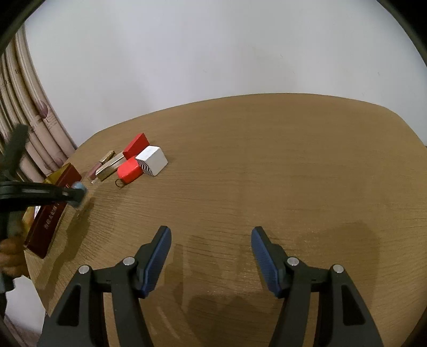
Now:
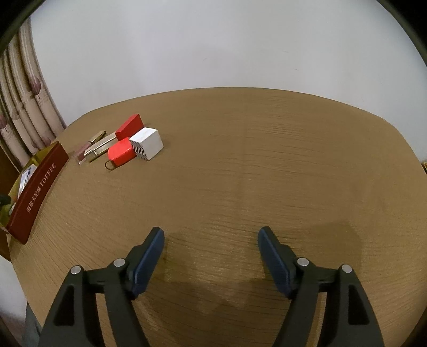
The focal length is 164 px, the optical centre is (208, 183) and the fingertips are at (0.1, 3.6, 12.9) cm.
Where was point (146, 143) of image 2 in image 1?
[150, 161]
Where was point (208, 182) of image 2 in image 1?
[211, 192]
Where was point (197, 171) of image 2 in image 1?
[201, 182]
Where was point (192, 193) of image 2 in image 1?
[197, 203]
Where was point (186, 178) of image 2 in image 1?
[191, 190]
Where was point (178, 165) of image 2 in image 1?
[183, 178]
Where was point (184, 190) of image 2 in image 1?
[189, 201]
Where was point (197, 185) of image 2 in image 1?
[201, 195]
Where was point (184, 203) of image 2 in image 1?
[189, 212]
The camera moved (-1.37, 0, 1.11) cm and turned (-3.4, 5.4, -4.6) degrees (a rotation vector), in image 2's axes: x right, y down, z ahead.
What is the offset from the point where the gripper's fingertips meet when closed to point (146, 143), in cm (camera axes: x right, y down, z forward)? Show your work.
Same point in image 1: (150, 161)
Lens distortion: too large to triangulate
Estimated depth ~ 19.2 cm
Right of the camera ~ -7.8 cm
Down from the camera ~ -5.0 cm
From the fingertips = (right, down, depth) - fingertips = (-7.8, -5.0, 19.2) - (0.1, 3.6, 12.9) = (-7.9, -8.6, 6.3) cm
If I closed now, would that point be between the fingertips? no
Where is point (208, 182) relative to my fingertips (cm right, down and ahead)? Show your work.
Same point in image 1: (211, 192)
Lens distortion: small
Corrected for the turn = (211, 192) rotated by (3.4, -5.4, 4.6) degrees = (195, 182)
Parallax in x = 195 - 208 = -13 px
Pixels from centre = 195 - 208 = -13 px
Depth = (focal length * move right - pixels from centre * move ahead) / parallax = (164 * (-1.37) - (-13) * 1.11) / (-13) = (-224.68 - (-14.43)) / (-13) = -210.25 / (-13) = 16.2 cm
Right of the camera = (x - centre x) * depth / focal length = (208 - 208) * 16.2 / 164 = 0.0 cm
Down from the camera = (y - centre y) * depth / focal length = (182 - 183) * 16.2 / 164 = -0.1 cm
From the fingertips = (right, down, depth) - fingertips = (0.0, -0.1, 16.2) - (0.1, 3.6, 12.9) = (-0.1, -3.7, 3.3) cm
If I closed now, would that point be between the fingertips? no
